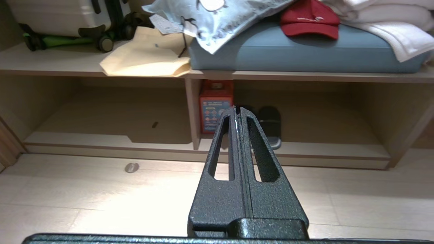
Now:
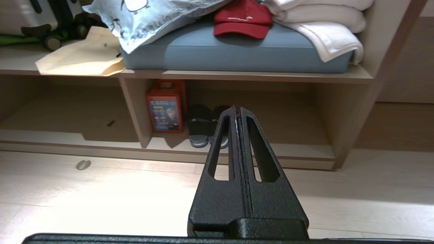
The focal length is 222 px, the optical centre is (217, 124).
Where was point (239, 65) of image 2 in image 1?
[311, 65]
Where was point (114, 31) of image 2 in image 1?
[186, 31]
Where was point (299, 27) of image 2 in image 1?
[370, 28]
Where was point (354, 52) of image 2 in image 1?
[430, 51]
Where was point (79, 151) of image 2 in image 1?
[126, 154]
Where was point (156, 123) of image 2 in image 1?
[205, 124]
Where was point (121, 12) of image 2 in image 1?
[197, 12]
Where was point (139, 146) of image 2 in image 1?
[190, 148]
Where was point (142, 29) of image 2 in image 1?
[222, 29]
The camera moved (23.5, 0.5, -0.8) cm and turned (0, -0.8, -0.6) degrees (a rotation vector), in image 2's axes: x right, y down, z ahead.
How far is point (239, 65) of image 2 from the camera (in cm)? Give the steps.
Match in image 1: (311, 65)
Lens distortion: small
Corrected for the turn = (311, 65) rotated by (0, 0.8, 0.6) degrees = (315, 66)
Disparity in x = 315 − 239 = 76 px
Pixels from centre = 315 − 217 = 98 px
Depth = (focal length × move right − pixels from centre × move ahead) ÷ disparity = (222 × 23.5 − 98 × (-0.8)) ÷ 76 = (5217 − (-78.4)) ÷ 76 = 5295.4 ÷ 76 = 69.7 cm
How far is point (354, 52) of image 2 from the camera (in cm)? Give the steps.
Match in image 1: (430, 51)
Lens distortion: small
Corrected for the turn = (430, 51) rotated by (0, 0.8, 0.6) degrees = (437, 52)
Disparity in x = 437 − 354 = 83 px
Pixels from centre = 437 − 217 = 220 px
Depth = (focal length × move right − pixels from centre × move ahead) ÷ disparity = (222 × 23.5 − 220 × (-0.8)) ÷ 83 = (5217 − (-176)) ÷ 83 = 5393 ÷ 83 = 65.0 cm
